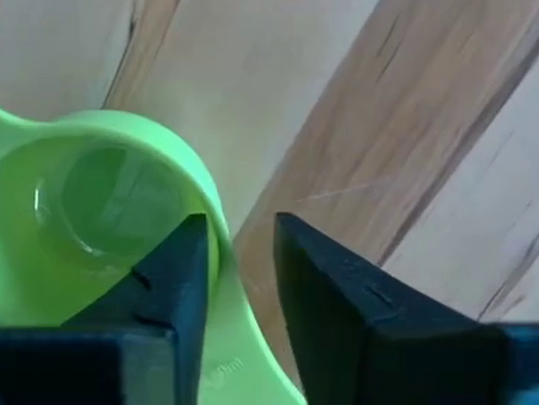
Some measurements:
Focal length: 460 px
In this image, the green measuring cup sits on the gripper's left.
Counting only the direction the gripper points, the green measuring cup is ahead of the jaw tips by 2.1 cm.
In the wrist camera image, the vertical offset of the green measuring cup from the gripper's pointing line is 0.2 cm up.
